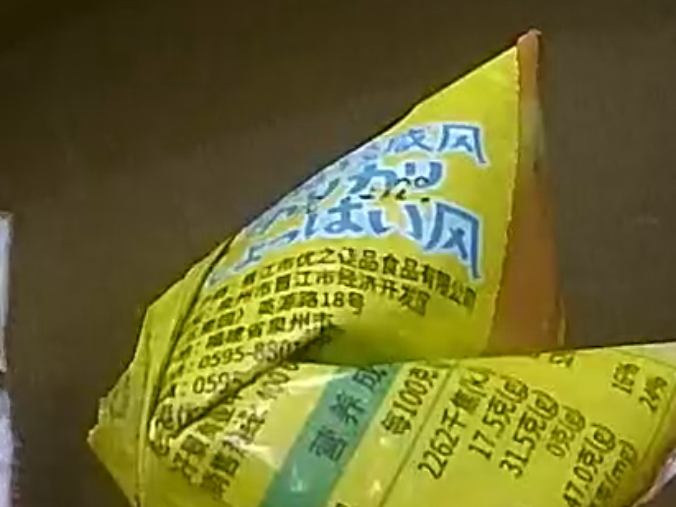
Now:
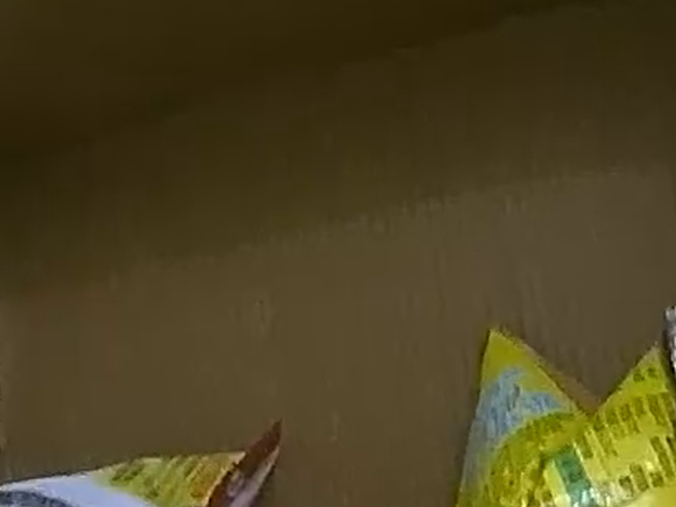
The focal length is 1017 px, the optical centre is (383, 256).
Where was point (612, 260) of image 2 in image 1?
[616, 147]
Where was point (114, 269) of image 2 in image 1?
[54, 197]
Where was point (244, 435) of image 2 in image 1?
hidden
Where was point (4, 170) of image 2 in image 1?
out of view
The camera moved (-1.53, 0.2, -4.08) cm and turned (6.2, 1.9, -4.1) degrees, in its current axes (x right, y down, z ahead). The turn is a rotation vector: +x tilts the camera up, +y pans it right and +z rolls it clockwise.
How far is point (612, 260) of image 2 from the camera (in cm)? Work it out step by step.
Same point in image 1: (616, 147)
Lens distortion: small
Corrected for the turn = (616, 147) rotated by (-6.2, -1.9, 4.1) degrees = (583, 273)
Parallax in x = 583 − 612 = -29 px
Pixels from centre = 583 − 383 = 200 px
Depth = (focal length × move right − pixels from centre × move ahead) / parallax = (1017 × (-1.53) − 200 × (-4.08)) / (-29) = (-1556.01 − (-816)) / (-29) = -740.01 / (-29) = 25.5 cm
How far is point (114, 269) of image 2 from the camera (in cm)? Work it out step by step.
Same point in image 1: (54, 197)
Lens distortion: too large to triangulate
Depth by eye ≈ 30.3 cm
